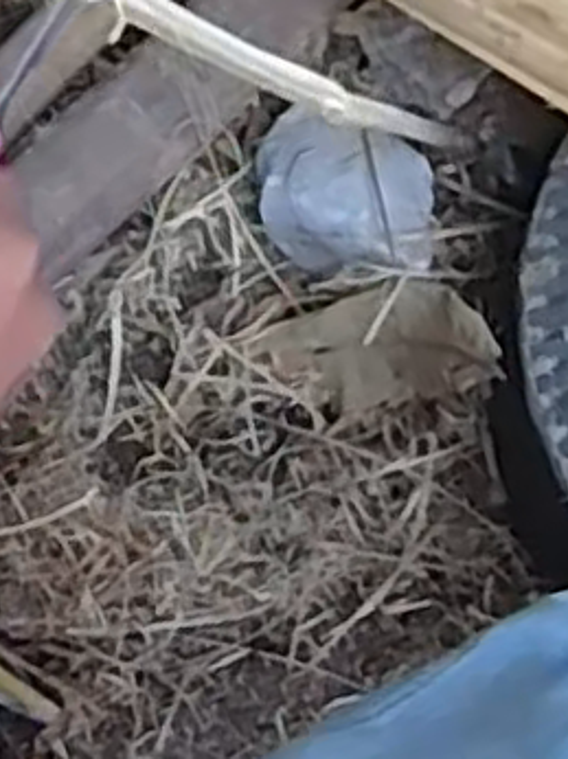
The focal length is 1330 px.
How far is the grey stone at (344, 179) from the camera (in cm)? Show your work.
Endpoints: (258, 193), (435, 193)
Actual span ~ 12.1 cm
Apparent span = 435 - 258 = 177 px
Distance from the camera = focal length * actual span / apparent span = 1330 * 12.1 / 177 = 90.9 cm
